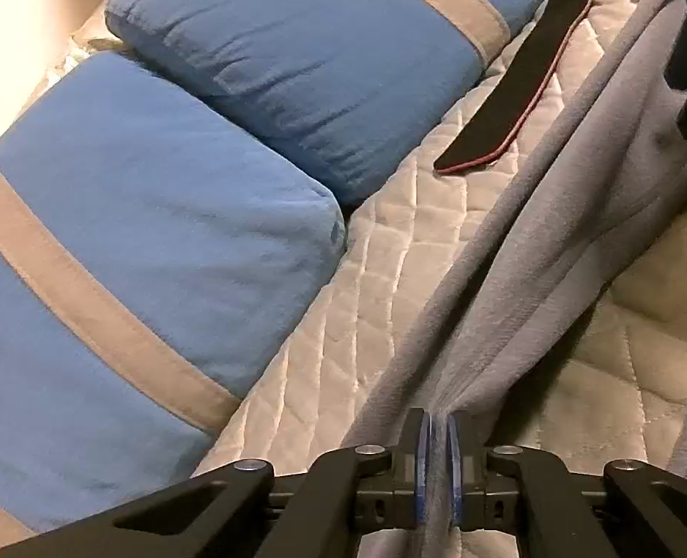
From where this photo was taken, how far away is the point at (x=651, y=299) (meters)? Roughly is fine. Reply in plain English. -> The distance between the lens and the point at (x=651, y=299) is 0.19 m.
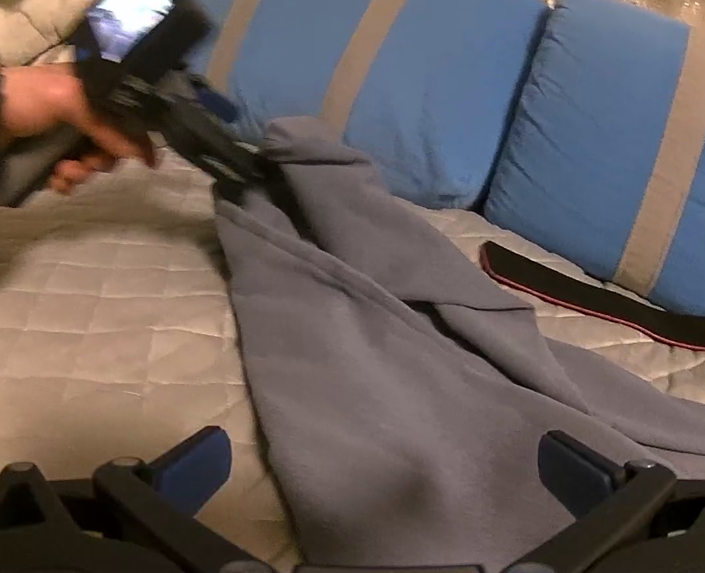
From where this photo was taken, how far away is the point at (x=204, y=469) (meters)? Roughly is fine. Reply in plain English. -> The distance between the lens and the point at (x=204, y=469) is 0.11 m.
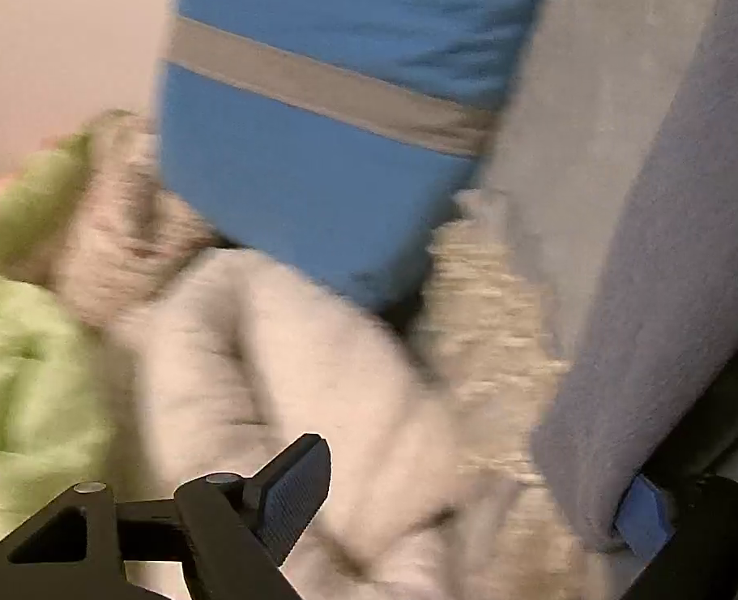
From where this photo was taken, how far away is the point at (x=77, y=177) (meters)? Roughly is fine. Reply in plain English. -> The distance between the lens and the point at (x=77, y=177) is 0.69 m.
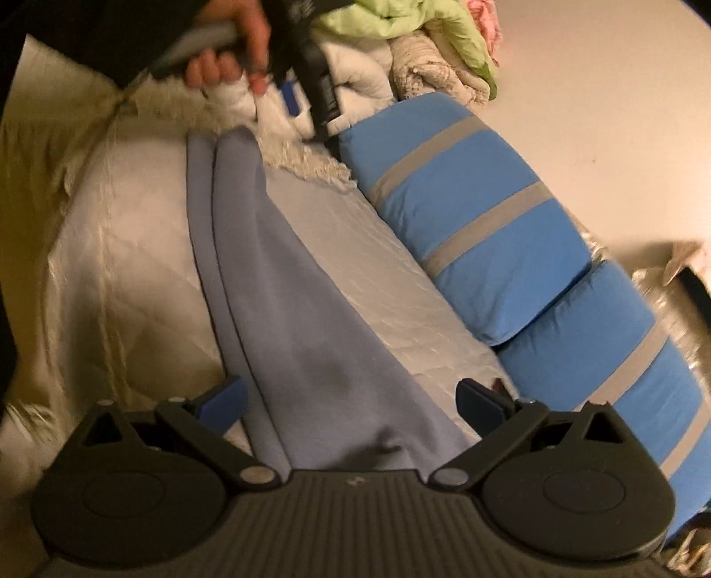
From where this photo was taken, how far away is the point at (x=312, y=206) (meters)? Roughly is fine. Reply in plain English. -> The distance between the lens and the point at (x=312, y=206) is 0.50 m.
